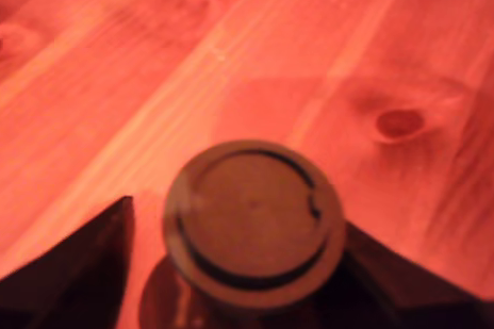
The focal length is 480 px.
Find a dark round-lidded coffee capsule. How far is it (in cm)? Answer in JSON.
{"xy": [252, 226], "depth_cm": 9.1}
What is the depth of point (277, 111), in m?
0.161
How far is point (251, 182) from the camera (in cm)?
9.6
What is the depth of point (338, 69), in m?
0.173
